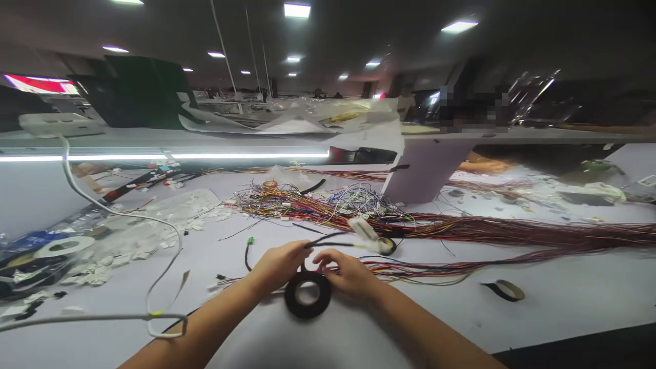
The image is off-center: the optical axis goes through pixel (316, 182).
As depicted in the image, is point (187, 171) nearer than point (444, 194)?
No

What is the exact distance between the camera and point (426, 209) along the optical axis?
0.591m

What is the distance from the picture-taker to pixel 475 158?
3.613ft

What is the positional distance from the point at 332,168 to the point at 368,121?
18.38 inches

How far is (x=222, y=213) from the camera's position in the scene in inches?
21.40

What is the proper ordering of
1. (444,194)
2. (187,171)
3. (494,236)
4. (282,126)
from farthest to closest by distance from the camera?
(187,171) > (444,194) > (494,236) > (282,126)

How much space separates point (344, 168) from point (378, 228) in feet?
1.523

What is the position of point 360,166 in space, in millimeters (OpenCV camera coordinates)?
(232, -114, 860)

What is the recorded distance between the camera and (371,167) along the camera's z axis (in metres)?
0.880

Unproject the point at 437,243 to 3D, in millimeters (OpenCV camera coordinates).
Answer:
(337, 226, 451)

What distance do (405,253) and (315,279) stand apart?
259mm

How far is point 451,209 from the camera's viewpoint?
60.1 cm

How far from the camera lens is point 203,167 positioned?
0.816 m

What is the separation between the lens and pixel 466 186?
0.770 meters

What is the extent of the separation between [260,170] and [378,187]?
0.591 metres

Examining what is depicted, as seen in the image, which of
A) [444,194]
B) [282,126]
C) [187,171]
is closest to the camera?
[282,126]

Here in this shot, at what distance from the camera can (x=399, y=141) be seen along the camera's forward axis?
0.910 ft

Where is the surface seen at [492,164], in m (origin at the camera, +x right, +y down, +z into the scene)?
(0.973, -0.135, 0.896)

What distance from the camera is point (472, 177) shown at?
86.9cm

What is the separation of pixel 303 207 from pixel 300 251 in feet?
0.877

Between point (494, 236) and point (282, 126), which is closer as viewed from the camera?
point (282, 126)

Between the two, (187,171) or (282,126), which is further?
(187,171)

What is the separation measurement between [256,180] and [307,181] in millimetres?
236
